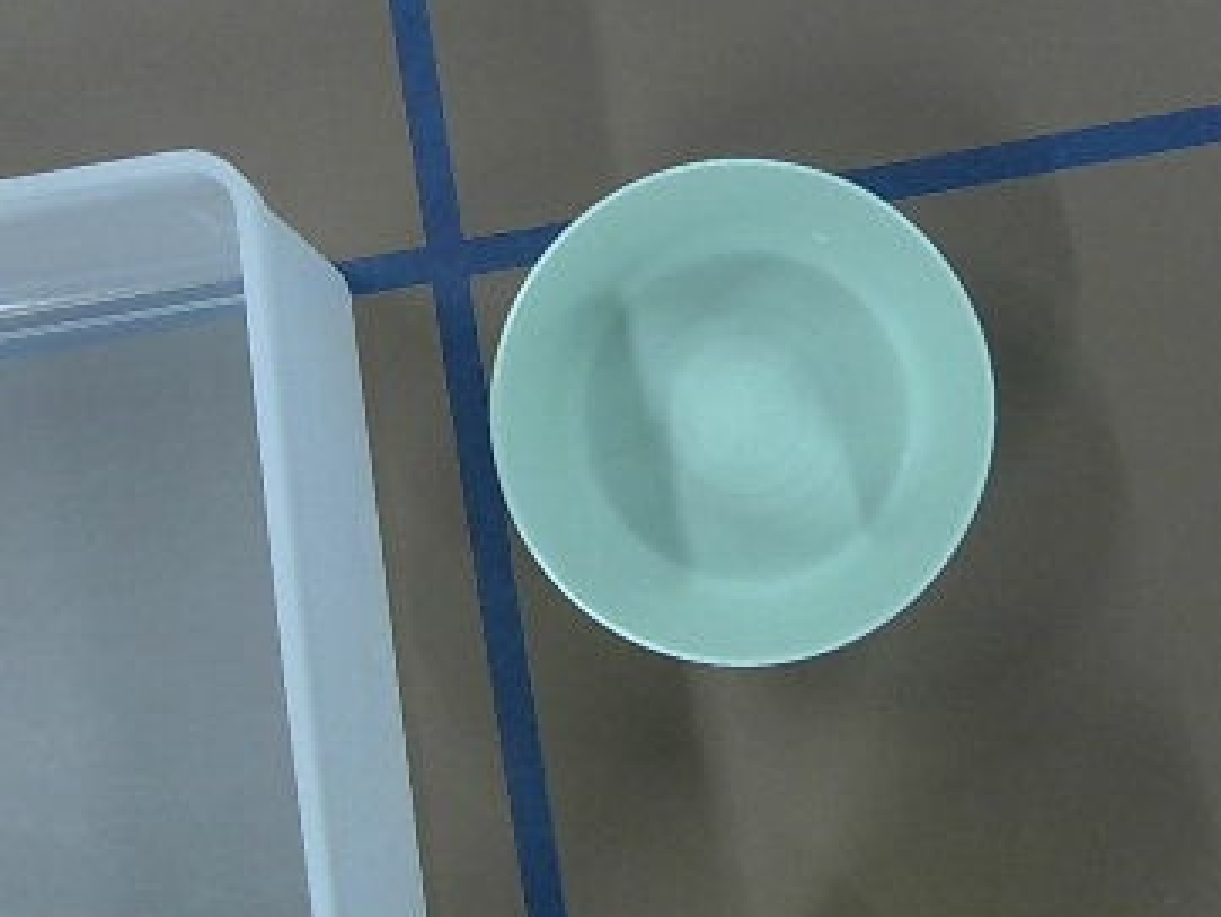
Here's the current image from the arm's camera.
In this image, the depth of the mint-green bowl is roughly 414 mm.
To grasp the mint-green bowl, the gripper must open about 120 mm.
